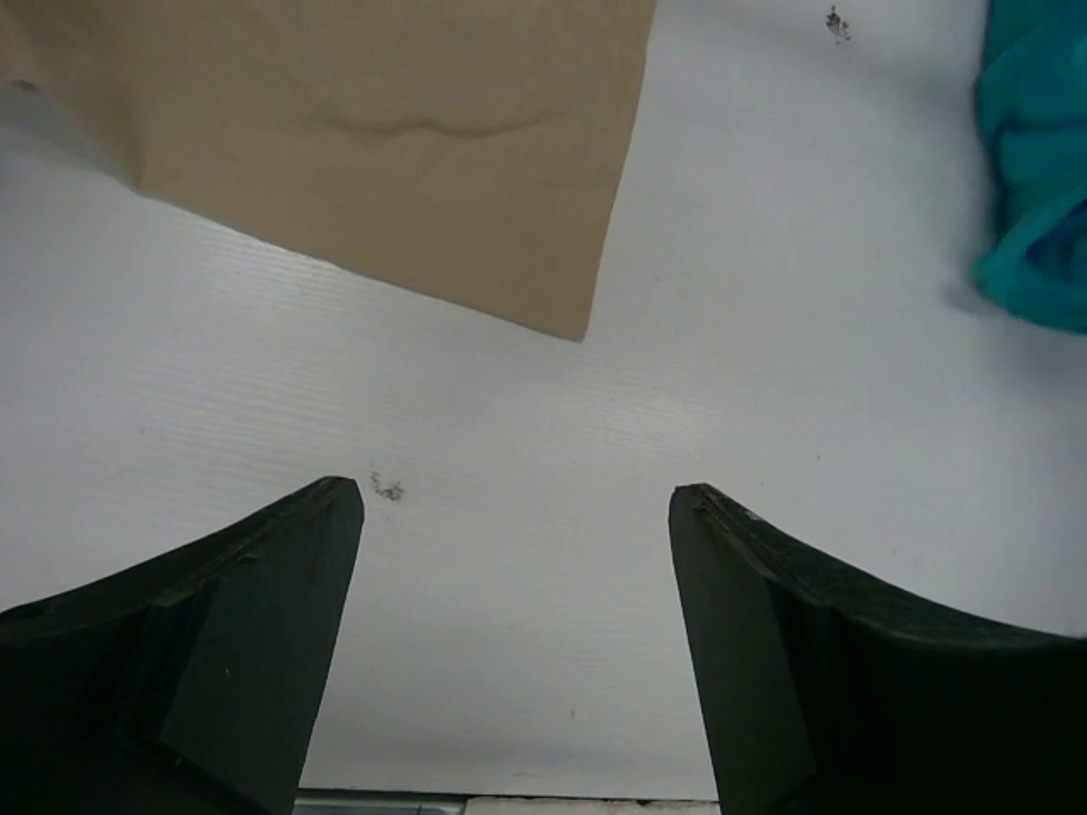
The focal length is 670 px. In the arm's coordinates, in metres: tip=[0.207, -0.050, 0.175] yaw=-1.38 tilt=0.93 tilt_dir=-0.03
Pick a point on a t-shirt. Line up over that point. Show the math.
T-shirt: pixel (1040, 170)
Going straight down, the gripper lands at: (422, 457)
Error right in the image ≈ 0.326 m
Error up in the image ≈ 0.156 m
Image right, in the arm's axes = (cos(yaw), sin(yaw)) = (cos(-1.38), sin(-1.38)) = (0.190, -0.982)
Image up, in the arm's axes = (-sin(yaw), cos(yaw)) = (0.982, 0.190)
Move = error right × image right + error up × image up = 0.326 × (0.190, -0.982) + 0.156 × (0.982, 0.190) = (0.215, -0.290) m
Goal = tip + move = (0.207, -0.050) + (0.215, -0.290) = (0.422, -0.340) m
Length of the move = √(0.215² + (-0.290)²) = 0.361 m
Lined up to begin with (within 0.02 m)? 0.361 ≥ 0.02, so no
